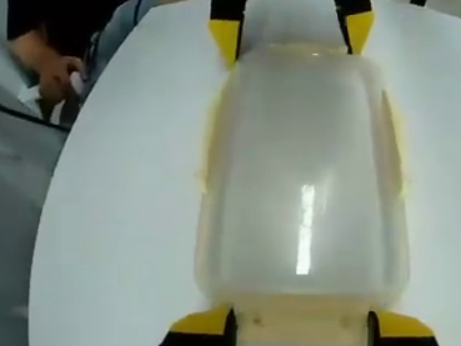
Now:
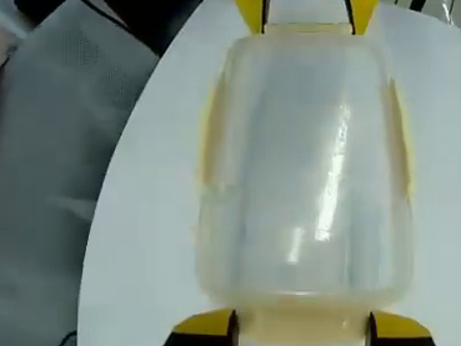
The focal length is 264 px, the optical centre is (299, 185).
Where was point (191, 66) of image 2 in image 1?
[97, 153]
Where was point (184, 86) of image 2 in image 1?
[87, 195]
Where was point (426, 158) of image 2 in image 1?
out of view
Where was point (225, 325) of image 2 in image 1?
on the gripper
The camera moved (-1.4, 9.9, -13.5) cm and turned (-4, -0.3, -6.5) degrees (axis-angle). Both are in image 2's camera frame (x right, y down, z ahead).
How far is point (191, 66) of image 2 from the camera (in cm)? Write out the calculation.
Match in image 1: (97, 153)
Lens distortion: too large to triangulate
Depth ≈ 29.4 cm
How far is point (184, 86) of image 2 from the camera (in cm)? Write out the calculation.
Match in image 1: (87, 195)
Lens distortion: too large to triangulate
Depth ≈ 28.3 cm
